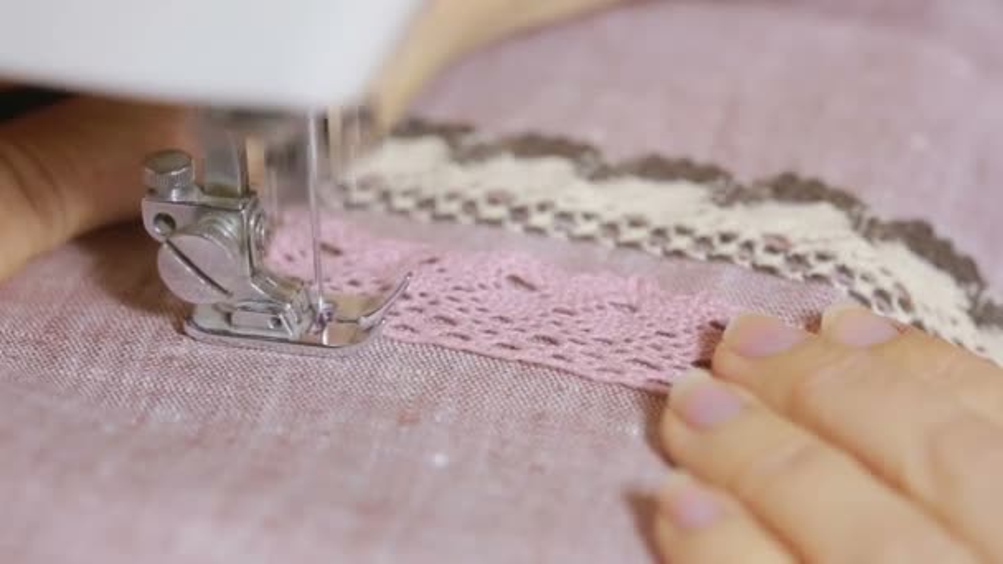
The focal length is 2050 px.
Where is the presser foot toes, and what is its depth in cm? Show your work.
Location: (304, 335)
Opposite edges: (187, 333), (385, 319)
Size in pixels = √((385 − 187)² + (333 − 319)²) = 198 px
Real size ≈ 2.8 cm
Distance from the camera = focal length × real size ÷ size in pixels = 2050 × 2.8 ÷ 198 = 29.0 cm
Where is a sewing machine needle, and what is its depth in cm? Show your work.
Location: (312, 190)
Opposite edges: (314, 116), (320, 327)
Size in pixels = √((320 − 314)² + (327 − 116)²) = 211 px
Real size ≈ 2.8 cm
Distance from the camera = focal length × real size ÷ size in pixels = 2050 × 2.8 ÷ 211 = 27.2 cm
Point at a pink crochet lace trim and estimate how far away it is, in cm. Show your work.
Location: (517, 305)
Opposite edges: (273, 253), (711, 348)
Size in pixels = √((711 − 273)² + (348 − 253)²) = 448 px
Real size ≈ 6.4 cm
Distance from the camera = focal length × real size ÷ size in pixels = 2050 × 6.4 ÷ 448 = 29.3 cm
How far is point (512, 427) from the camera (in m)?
0.27
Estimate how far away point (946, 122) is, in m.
0.38
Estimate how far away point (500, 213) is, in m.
0.33
